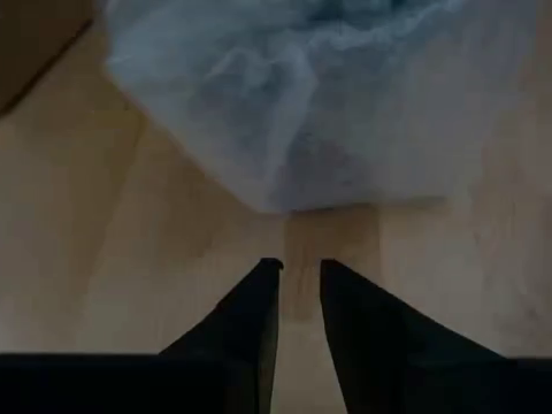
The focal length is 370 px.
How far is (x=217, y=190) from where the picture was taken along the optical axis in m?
0.189

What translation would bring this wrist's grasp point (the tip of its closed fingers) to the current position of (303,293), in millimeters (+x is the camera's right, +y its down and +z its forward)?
(5, 17, 49)

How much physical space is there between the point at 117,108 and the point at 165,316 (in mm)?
136

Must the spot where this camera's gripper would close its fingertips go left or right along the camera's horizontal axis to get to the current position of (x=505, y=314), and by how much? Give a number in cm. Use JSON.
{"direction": "right", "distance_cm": 8.5}

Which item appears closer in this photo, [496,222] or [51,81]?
[496,222]

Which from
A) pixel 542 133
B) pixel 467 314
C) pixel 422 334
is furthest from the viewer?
pixel 542 133

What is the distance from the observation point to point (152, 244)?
17.5 cm

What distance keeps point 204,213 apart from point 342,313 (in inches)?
4.44

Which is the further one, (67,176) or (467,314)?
(67,176)

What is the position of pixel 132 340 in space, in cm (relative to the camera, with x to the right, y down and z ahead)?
(-6.0, 5.6, 15.2)

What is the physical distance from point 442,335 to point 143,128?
0.642 ft

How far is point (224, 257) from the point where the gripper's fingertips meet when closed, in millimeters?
67

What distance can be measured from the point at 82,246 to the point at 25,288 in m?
0.030

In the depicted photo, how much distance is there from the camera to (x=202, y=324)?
0.066 metres

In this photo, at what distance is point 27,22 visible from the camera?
220mm

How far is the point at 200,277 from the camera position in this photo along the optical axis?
0.541 feet

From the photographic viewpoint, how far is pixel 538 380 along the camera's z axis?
0.115 ft

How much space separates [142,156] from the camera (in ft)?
0.667

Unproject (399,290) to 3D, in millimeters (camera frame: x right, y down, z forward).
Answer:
(52, 35, 157)

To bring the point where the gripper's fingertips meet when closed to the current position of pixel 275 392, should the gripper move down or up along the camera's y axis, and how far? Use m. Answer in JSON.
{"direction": "down", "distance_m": 0.050}

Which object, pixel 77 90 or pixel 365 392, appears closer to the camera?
pixel 365 392

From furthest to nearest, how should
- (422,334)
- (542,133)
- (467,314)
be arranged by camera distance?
1. (542,133)
2. (467,314)
3. (422,334)

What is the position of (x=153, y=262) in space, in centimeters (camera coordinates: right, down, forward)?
(-5.7, 2.6, 17.0)

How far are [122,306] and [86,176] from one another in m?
0.080

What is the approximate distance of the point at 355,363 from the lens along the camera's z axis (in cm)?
7.6

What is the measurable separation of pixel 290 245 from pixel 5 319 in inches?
5.19

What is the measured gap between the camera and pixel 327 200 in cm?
17.2
